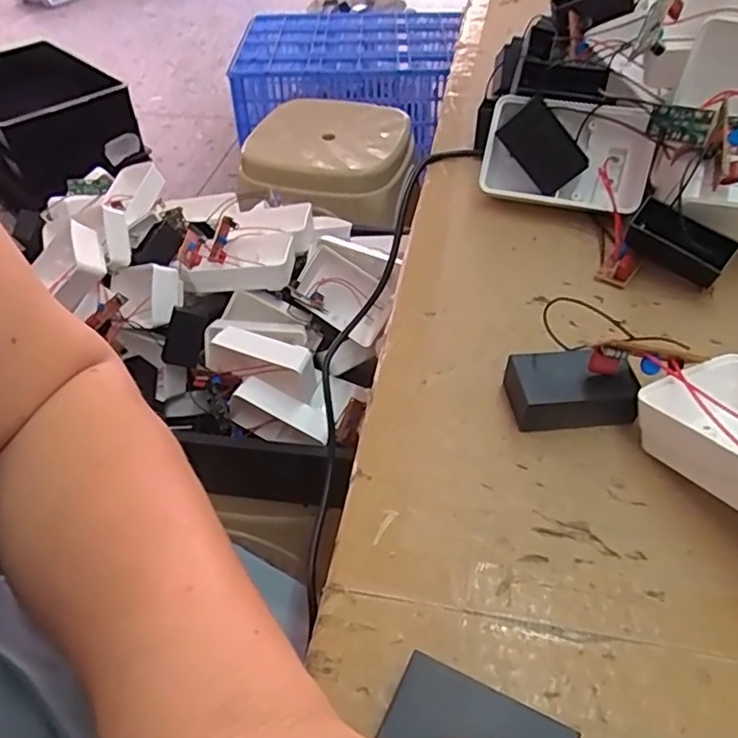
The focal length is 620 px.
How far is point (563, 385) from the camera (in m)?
0.247
